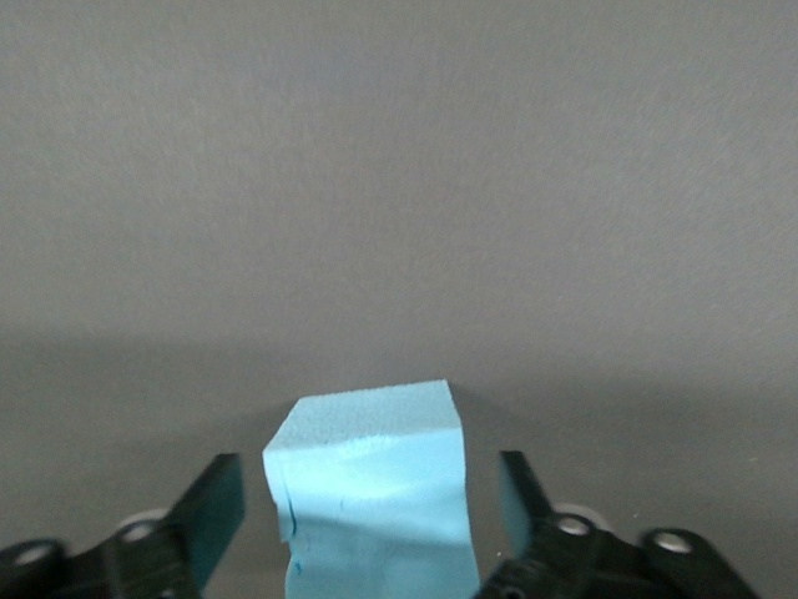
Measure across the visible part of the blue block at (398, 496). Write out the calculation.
Actual size ≈ 5.4 cm
Endpoints: (279, 511), (464, 488)
Size in pixels = √((464 − 279)² + (511 − 488)²) = 186 px
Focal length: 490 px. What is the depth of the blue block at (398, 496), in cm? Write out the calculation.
Depth = focal length × actual size ÷ size in pixels = 490 × 5.4 ÷ 186 = 14.2 cm
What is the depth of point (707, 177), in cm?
18.6
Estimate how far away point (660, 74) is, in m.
0.18
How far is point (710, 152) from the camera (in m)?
0.18
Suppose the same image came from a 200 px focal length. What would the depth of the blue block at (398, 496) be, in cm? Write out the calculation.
Depth = focal length × actual size ÷ size in pixels = 200 × 5.4 ÷ 186 = 5.8 cm
